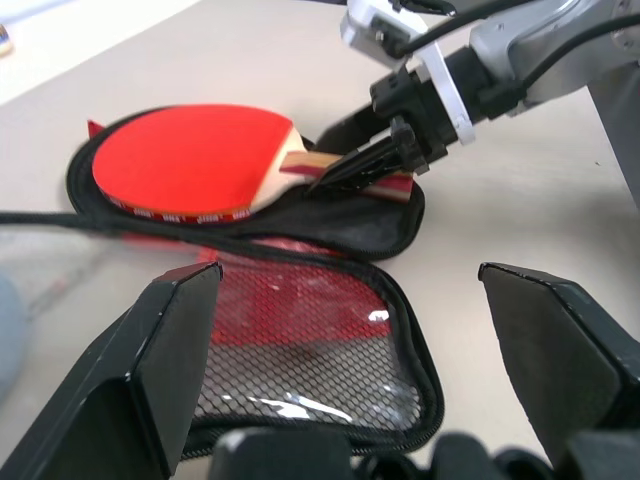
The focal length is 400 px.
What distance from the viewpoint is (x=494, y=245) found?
10.91 inches

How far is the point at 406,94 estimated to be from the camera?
23.5 cm

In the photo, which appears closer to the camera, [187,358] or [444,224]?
[187,358]

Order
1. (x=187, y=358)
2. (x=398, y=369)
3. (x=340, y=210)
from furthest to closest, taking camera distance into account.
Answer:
(x=340, y=210) > (x=398, y=369) > (x=187, y=358)

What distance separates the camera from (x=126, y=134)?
0.314 metres

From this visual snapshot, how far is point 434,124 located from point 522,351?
0.183 m

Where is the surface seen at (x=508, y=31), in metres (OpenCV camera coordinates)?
(0.105, -0.117, 0.217)

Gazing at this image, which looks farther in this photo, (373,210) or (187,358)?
(373,210)

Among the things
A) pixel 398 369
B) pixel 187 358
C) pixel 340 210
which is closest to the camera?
pixel 187 358

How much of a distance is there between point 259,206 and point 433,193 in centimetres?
13.9

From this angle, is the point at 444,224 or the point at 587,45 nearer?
the point at 587,45

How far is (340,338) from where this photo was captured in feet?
0.682

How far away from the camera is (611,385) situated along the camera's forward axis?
0.195 ft

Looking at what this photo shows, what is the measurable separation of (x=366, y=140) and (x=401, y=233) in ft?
0.236

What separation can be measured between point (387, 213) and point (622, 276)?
0.164m

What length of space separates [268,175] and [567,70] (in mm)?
196

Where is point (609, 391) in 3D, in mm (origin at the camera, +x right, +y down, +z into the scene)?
(44, 23, 59)

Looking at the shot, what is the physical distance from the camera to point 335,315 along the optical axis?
0.218 m

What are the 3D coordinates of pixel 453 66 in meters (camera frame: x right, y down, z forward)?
(0.078, -0.102, 0.229)

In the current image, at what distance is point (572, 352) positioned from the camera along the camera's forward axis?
0.067 m

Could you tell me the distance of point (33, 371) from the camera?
202 millimetres

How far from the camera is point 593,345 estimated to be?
0.207 feet

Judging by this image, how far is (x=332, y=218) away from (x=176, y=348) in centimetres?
21.1
